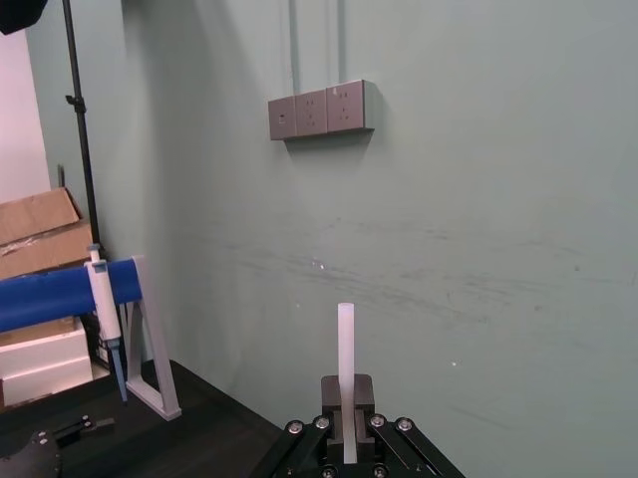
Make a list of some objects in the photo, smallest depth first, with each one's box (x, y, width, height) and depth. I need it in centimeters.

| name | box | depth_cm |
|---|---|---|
| blue cylinder | [0, 259, 142, 74] | 54.7 |
| white support stand | [123, 256, 58, 164] | 66.1 |
| wall power socket | [268, 80, 109, 60] | 74.5 |
| white box | [0, 319, 89, 60] | 147.9 |
| white box | [2, 357, 91, 48] | 150.8 |
| cardboard box | [0, 188, 80, 58] | 154.9 |
| cardboard box | [0, 317, 76, 34] | 160.7 |
| cardboard box | [0, 223, 92, 57] | 163.7 |

